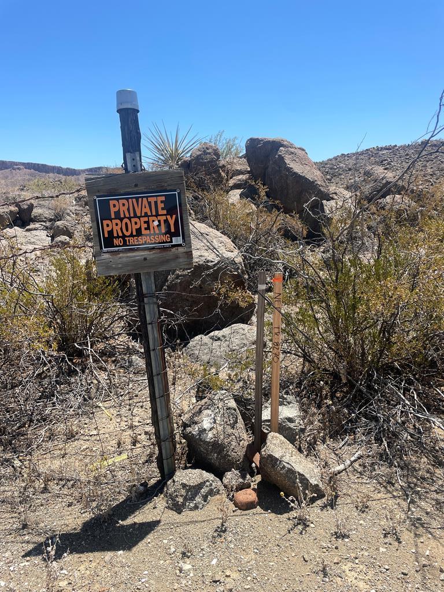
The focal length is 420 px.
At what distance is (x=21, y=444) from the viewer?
3.64 metres

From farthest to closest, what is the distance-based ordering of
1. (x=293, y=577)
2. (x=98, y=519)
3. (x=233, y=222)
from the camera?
(x=233, y=222)
(x=98, y=519)
(x=293, y=577)

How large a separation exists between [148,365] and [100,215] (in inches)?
43.1

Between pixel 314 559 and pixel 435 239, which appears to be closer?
pixel 314 559

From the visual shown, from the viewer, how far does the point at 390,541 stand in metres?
2.53

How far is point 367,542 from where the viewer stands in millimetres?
2527

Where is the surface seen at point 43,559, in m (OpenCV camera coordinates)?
(-1.08, 1.59, 2.53)

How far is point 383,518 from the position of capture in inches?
107

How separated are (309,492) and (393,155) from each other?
1549cm

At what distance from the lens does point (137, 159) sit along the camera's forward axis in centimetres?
276

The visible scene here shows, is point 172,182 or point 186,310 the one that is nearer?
point 172,182

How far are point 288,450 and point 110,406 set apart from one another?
1.99 metres

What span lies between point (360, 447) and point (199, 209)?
714cm

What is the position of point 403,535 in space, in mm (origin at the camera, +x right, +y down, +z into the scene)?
(1119, 1474, 2576)

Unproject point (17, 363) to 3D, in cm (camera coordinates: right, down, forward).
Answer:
(-203, 67, 415)

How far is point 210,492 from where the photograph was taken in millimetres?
2932

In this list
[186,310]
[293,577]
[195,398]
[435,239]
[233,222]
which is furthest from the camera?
[233,222]

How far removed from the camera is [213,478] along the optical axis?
9.84 feet

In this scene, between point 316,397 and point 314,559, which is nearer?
point 314,559

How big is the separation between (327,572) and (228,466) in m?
1.01

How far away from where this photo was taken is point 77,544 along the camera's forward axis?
2617 millimetres

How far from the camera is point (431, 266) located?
134 inches

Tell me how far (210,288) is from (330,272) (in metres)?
2.00
